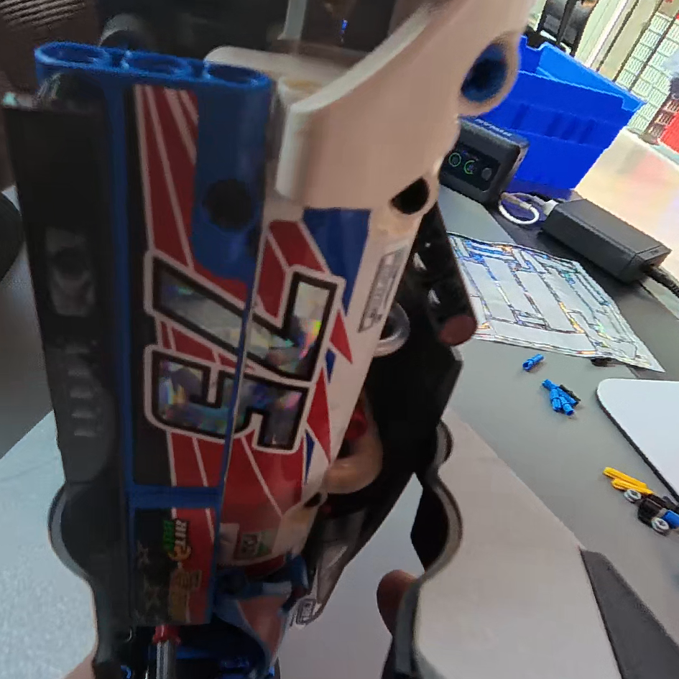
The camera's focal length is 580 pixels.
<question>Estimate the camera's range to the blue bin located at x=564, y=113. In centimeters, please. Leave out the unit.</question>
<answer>71.4</answer>
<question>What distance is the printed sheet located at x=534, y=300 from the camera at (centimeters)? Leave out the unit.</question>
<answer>50.8</answer>
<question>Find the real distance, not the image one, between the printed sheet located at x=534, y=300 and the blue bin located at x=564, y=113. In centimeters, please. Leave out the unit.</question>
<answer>29.8</answer>
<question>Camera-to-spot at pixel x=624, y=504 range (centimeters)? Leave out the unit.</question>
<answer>33.4</answer>
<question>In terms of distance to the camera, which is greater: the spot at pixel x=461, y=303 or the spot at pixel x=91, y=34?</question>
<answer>spot at pixel x=91, y=34</answer>
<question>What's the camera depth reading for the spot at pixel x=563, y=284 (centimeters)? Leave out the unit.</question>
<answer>55.1</answer>
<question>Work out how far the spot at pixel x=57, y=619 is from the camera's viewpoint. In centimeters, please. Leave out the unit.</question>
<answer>6.5</answer>
